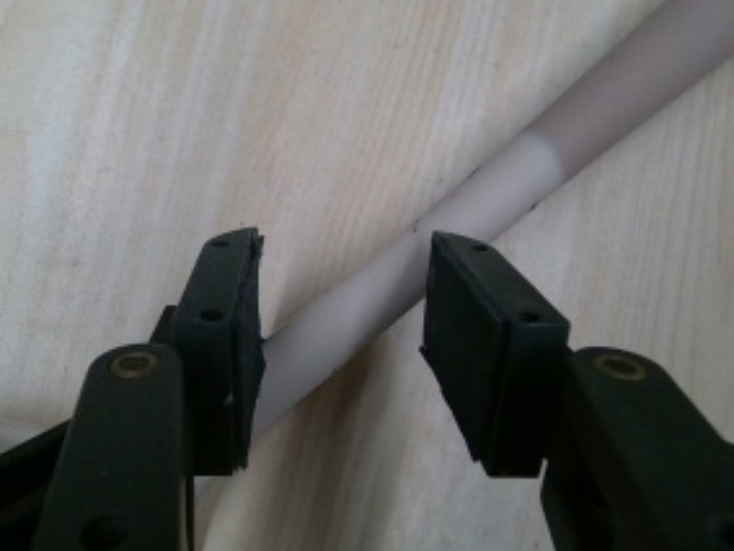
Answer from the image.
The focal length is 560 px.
which of the spot at pixel [564, 539] and the spatula handle near [484, 216] does the camera see from farther away
My answer is the spatula handle near [484, 216].
Estimate the camera's range to the spot at pixel [518, 128]. Measure in m.
The depth is 0.144 meters.
how far is the spot at pixel [564, 539] from the spatula handle near [484, 216] in real life
Measure in m.
0.060 meters
Guess how far the spot at pixel [394, 508] is from the lens. Measure in m.
The spot at pixel [394, 508] sits about 0.122 meters away.
Pick the nearer of the spot at pixel [492, 420] and the spot at pixel [691, 122].
The closer one is the spot at pixel [492, 420].
